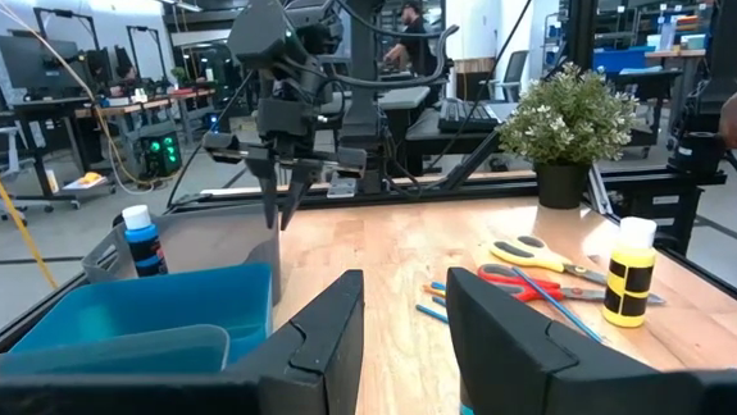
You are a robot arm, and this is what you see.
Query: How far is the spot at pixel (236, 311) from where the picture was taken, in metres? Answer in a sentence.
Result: It's roughly 0.4m from the lens.
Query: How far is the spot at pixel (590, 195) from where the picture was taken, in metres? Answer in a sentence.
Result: It's roughly 0.7m from the lens.
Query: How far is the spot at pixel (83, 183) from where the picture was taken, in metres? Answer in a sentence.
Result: It's roughly 4.0m from the lens.
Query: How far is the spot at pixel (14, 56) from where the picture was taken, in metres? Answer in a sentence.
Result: It's roughly 3.6m from the lens.
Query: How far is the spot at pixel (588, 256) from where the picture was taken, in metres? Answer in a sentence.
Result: It's roughly 0.5m from the lens.
